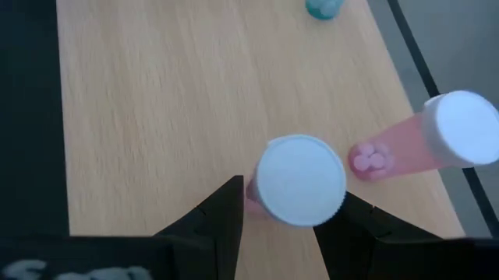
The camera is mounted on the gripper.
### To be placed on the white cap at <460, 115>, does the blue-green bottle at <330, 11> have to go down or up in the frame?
down

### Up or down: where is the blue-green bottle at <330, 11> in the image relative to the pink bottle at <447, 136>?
up

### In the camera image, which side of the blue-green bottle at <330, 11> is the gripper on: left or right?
left

